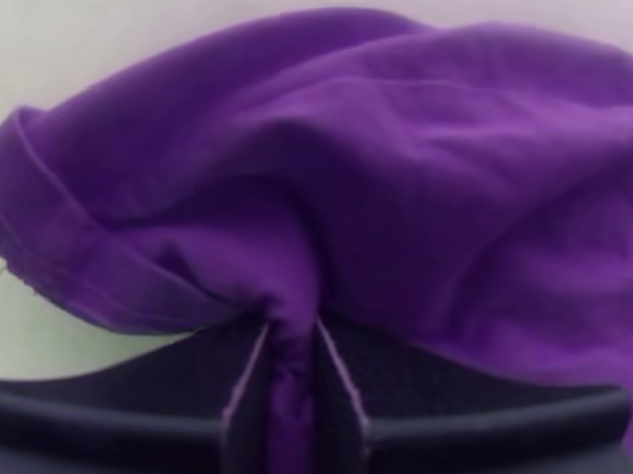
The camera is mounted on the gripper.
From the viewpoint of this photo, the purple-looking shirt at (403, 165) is 112 millimeters away.
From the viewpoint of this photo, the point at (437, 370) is 65 millimeters away.
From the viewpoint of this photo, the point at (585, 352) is 132 millimeters away.
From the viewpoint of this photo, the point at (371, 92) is 118 millimeters away.
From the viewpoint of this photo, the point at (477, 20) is 147 millimeters away.
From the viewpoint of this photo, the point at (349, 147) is 111 millimeters away.
